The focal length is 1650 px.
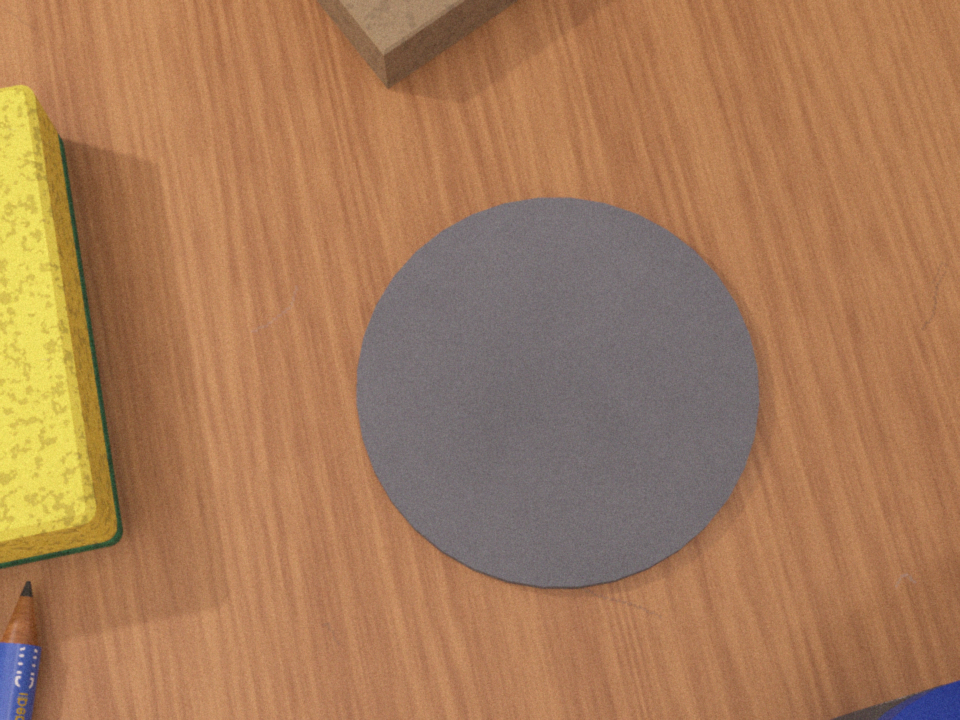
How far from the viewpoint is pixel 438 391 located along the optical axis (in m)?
0.416

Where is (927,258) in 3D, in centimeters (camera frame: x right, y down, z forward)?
(11.6, -2.6, 43.0)

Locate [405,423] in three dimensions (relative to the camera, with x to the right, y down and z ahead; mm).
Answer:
(-19, 16, 414)

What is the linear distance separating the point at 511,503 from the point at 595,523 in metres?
0.021

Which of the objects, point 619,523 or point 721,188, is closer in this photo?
point 619,523

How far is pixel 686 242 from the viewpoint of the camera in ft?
1.414

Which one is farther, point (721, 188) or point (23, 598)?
point (721, 188)

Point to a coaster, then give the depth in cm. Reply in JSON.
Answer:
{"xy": [557, 393], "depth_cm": 41.6}

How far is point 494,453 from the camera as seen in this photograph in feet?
1.350

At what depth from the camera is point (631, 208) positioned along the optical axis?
43.4cm

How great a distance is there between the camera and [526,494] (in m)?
0.409

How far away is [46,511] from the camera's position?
1.239 ft

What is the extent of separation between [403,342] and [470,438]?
30mm

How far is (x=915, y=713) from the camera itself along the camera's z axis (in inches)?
11.51

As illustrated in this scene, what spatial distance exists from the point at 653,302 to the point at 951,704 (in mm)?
157

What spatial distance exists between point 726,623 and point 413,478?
0.085 m

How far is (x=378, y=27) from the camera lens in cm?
42.4

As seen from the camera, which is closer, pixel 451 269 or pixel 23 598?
pixel 23 598
